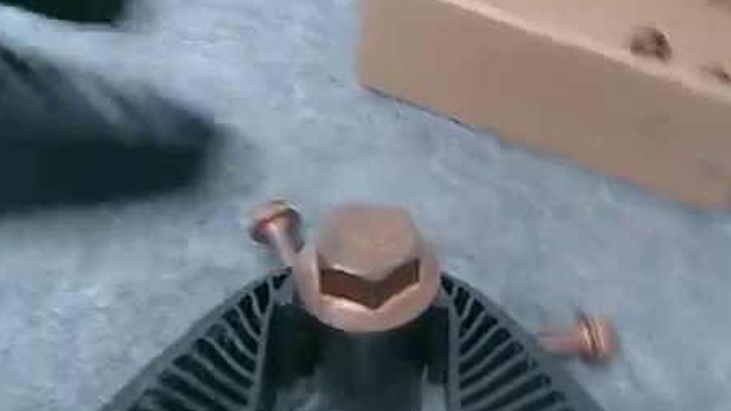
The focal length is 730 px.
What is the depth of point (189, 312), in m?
0.277
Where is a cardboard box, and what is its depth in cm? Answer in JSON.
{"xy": [596, 10], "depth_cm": 43.3}
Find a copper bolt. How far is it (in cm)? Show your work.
Location: (275, 223)
Opposite edges: (269, 244), (297, 212)
Size in the image = sqrt((297 - 269)^2 + (244 - 212)^2) = 43 px
Actual size ≈ 1.7 cm
Depth = focal length * actual size / size in the image = 730 * 1.7 / 43 = 28.9 cm
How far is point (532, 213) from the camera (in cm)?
32.4
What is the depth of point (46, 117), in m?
0.081
